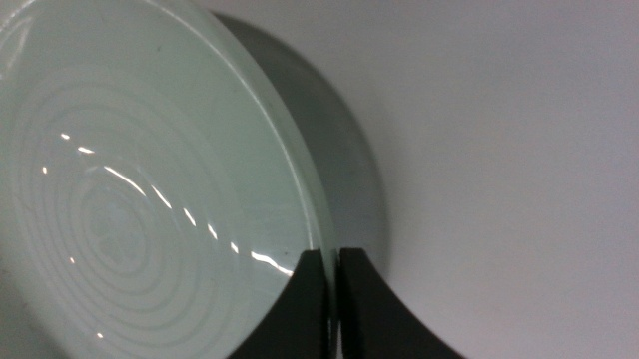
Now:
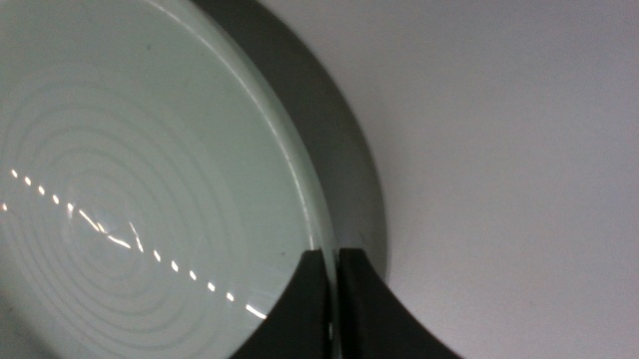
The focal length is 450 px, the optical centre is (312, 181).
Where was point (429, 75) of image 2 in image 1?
[419, 126]
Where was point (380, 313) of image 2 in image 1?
on the gripper
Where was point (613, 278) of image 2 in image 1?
[554, 295]
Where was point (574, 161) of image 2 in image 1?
[525, 199]
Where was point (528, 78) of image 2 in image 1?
[493, 134]
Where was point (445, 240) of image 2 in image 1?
[425, 256]
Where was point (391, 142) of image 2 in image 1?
[387, 174]
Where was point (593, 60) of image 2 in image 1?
[541, 125]
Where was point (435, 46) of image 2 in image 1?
[425, 105]
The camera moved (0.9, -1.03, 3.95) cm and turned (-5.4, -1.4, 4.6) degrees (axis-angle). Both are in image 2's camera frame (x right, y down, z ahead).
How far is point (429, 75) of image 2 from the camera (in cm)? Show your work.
In image 1: (419, 126)
Lens distortion: small
Without the rotation = (419, 126) rotated by (5.4, 1.4, -4.6) degrees = (426, 73)
Disparity in x = 426 - 429 = -3 px, too small to triangulate
Depth ≈ 14.0 cm
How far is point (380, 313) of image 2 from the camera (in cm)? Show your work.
In image 1: it moves with the camera, so can't triangulate
Depth ≈ 8.5 cm
